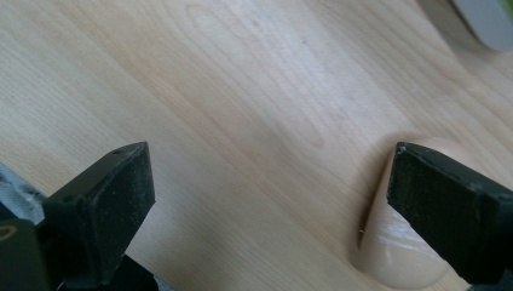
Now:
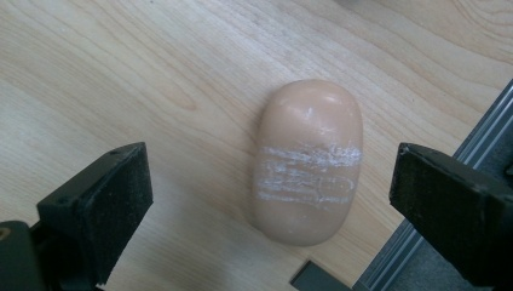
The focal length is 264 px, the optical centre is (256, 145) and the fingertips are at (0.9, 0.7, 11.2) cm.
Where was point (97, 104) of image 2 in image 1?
[232, 129]
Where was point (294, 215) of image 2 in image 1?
[411, 262]
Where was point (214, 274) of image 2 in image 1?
out of view
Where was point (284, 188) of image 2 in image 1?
[406, 236]
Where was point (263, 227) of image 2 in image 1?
[372, 269]
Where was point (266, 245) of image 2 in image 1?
[360, 285]
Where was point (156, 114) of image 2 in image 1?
[285, 146]
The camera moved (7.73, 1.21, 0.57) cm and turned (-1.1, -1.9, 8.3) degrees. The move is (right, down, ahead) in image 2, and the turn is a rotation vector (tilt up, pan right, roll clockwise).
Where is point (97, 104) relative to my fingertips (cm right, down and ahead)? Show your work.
Same point in image 1: (232, 129)
Lens distortion: small
Without the rotation = (232, 129) rotated by (1.1, 1.9, -8.3) degrees = (238, 127)
Parallax in x = 238 - 97 = 141 px
Pixels from centre = 238 - 256 = -18 px
Depth = (focal length * move right - pixels from centre * move ahead) / parallax = (264 * 7.73 - (-18) * 0.57) / 141 = (2040.72 - (-10.26)) / 141 = 2050.98 / 141 = 14.5 cm
Right of the camera = (x - centre x) * depth / focal length = (97 - 256) * 14.5 / 264 = -8.7 cm
Down from the camera = (y - centre y) * depth / focal length = (104 - 145) * 14.5 / 264 = -2.3 cm
Offset = (right, down, depth) - fingertips = (-8.7, -2.3, 14.5) - (0.9, 0.7, 11.2) = (-9.6, -3.0, 3.3) cm
Would closing now pinch that exact spot? no
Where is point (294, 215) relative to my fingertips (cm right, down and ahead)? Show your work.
Same point in image 1: (411, 262)
Lens distortion: small
Without the rotation = (411, 262) rotated by (1.1, 1.9, -8.3) degrees = (437, 234)
Parallax in x = 437 - 294 = 143 px
Pixels from centre = 437 - 256 = 181 px
Depth = (focal length * move right - pixels from centre * move ahead) / parallax = (264 * 7.73 - 181 * 0.57) / 143 = (2040.72 - 103.17) / 143 = 1937.55 / 143 = 13.5 cm
Right of the camera = (x - centre x) * depth / focal length = (294 - 256) * 13.5 / 264 = 1.9 cm
Down from the camera = (y - centre y) * depth / focal length = (215 - 145) * 13.5 / 264 = 3.6 cm
Offset = (right, down, depth) - fingertips = (1.9, 3.6, 13.5) - (0.9, 0.7, 11.2) = (1.0, 2.9, 2.3) cm
Would closing now pinch that exact spot? no
